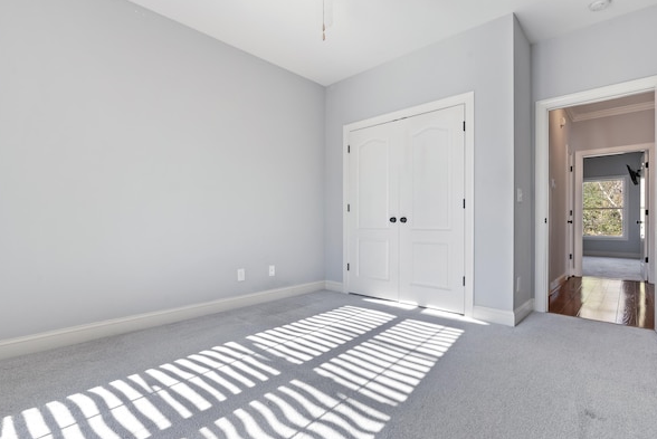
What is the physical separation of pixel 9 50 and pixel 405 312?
369 cm

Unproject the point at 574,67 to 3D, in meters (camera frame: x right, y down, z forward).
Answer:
(2.30, -1.42, 3.21)

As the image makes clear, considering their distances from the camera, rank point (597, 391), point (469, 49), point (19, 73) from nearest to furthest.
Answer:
point (597, 391) < point (19, 73) < point (469, 49)

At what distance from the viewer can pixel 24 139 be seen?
7.33ft

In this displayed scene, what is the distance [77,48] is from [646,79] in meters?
4.51

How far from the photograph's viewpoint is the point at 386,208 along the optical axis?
3.85 metres

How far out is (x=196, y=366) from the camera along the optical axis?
6.71 feet

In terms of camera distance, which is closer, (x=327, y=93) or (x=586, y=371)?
(x=586, y=371)

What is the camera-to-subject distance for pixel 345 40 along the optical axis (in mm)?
3356

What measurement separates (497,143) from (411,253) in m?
1.34

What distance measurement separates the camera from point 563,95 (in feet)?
10.7

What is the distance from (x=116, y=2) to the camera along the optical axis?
8.71 ft

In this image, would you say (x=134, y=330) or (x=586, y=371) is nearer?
(x=586, y=371)

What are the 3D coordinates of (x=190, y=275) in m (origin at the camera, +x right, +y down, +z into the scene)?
(-1.28, 0.52, 3.08)

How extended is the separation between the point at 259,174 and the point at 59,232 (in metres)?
1.85

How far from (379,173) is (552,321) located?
221 centimetres

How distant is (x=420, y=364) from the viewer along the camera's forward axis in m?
2.08

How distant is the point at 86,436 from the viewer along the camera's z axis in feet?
4.52

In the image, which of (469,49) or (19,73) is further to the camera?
(469,49)

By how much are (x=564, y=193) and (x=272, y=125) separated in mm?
4521

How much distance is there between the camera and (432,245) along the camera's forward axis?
3463mm

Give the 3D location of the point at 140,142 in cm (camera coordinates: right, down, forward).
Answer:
(-156, -64, 277)

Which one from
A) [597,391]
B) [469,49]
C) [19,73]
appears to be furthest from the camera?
[469,49]
